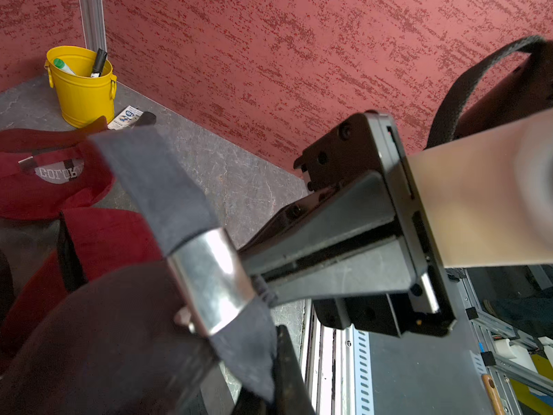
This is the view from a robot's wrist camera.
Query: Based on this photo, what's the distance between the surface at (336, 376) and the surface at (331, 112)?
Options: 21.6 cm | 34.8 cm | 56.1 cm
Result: 56.1 cm
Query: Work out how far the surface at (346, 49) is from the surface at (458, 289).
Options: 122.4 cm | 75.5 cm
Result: 75.5 cm
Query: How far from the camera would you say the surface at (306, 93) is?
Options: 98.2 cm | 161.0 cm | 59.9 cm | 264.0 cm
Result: 59.9 cm
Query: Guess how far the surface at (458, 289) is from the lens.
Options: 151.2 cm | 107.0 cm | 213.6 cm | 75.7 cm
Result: 75.7 cm
